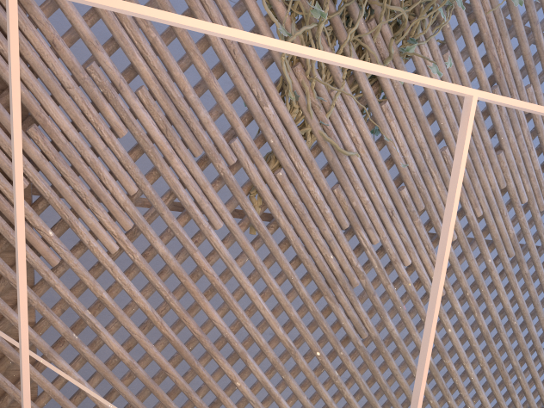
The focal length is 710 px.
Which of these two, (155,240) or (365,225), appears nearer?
(155,240)

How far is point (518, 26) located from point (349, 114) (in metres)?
0.84

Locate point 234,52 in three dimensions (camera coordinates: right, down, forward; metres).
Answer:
(-0.11, -0.41, 2.47)

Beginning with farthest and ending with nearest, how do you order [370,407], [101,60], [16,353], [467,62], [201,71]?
1. [467,62]
2. [370,407]
3. [201,71]
4. [101,60]
5. [16,353]

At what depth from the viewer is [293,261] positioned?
2689mm

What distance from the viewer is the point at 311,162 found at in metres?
2.63

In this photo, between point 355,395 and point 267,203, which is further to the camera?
point 355,395

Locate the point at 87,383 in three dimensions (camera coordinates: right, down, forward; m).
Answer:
(-0.58, 0.53, 2.22)

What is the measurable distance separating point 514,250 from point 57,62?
1.99 metres

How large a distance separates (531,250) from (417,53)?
42.4 inches

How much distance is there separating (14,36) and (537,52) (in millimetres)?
2823

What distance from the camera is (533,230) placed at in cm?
499

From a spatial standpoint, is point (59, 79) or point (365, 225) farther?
point (365, 225)

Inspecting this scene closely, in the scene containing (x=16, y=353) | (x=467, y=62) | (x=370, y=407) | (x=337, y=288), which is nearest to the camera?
(x=16, y=353)

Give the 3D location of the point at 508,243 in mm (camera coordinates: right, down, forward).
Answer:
(1007, 152, 3195)

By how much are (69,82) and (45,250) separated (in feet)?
1.43

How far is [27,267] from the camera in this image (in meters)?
2.19

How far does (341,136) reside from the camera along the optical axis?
2699 millimetres

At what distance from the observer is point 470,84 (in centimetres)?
299

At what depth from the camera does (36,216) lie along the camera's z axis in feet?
7.06

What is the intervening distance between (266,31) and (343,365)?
1.16 metres

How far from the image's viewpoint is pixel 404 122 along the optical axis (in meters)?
2.84

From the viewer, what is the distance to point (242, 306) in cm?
409
